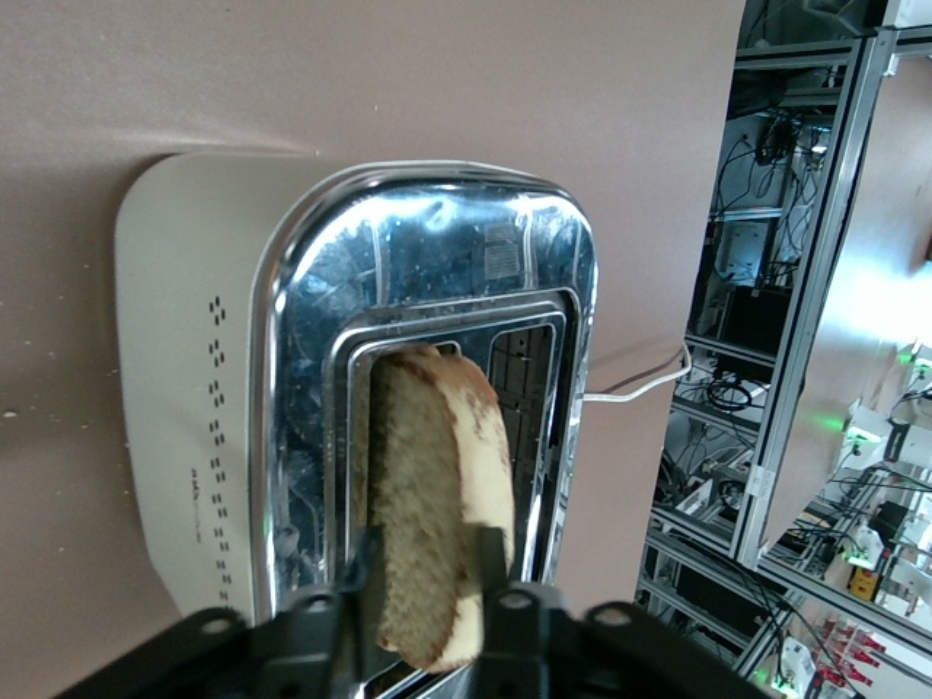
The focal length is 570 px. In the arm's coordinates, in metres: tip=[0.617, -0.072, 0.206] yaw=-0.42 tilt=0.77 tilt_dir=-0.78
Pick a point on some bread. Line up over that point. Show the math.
Bread: at (437, 508)
Spot straight below the gripper: (432, 556)
Error right in the picture: about 0.003 m
Error up in the picture: about 0.015 m
Picture right, in the arm's axes = (cos(yaw), sin(yaw)) = (cos(-0.42), sin(-0.42)) = (0.913, -0.408)
Picture up, in the arm's axes = (-sin(yaw), cos(yaw)) = (0.408, 0.913)
Move = error right * picture right + error up * picture up = 0.003 * (0.913, -0.408) + 0.015 * (0.408, 0.913) = (0.009, 0.012) m
Goal = tip + move = (0.617, -0.072) + (0.009, 0.012) = (0.626, -0.060) m
Length of the move = sqrt(0.009^2 + 0.012^2) = 0.015 m
Already lined up (within 0.02 m)? 0.015 < 0.02, so yes
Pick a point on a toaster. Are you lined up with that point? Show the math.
Toaster: at (219, 395)
Spot straight below the gripper: (432, 556)
Error right in the picture: about -0.032 m
Error up in the picture: about 0.040 m
Picture right, in the arm's axes = (cos(yaw), sin(yaw)) = (cos(-0.42), sin(-0.42)) = (0.913, -0.408)
Picture up, in the arm's axes = (-sin(yaw), cos(yaw)) = (0.408, 0.913)
Move = error right * picture right + error up * picture up = -0.032 * (0.913, -0.408) + 0.040 * (0.408, 0.913) = (-0.013, 0.050) m
Goal = tip + move = (0.617, -0.072) + (-0.013, 0.050) = (0.604, -0.022) m
Length of the move = sqrt((-0.013)^2 + 0.050^2) = 0.052 m
Lined up (within 0.02 m)? 0.052 >= 0.02, so no
